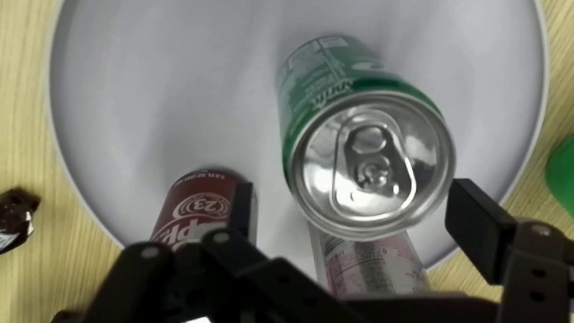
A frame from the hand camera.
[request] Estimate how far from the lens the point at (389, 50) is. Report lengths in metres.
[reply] 0.23 m
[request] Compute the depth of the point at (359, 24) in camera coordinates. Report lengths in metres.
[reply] 0.22 m
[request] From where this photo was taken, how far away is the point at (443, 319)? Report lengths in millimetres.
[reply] 88 mm
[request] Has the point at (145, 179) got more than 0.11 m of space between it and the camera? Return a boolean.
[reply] True
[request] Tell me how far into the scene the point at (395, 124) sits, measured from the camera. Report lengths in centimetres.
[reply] 14 cm
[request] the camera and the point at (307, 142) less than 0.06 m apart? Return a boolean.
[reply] False
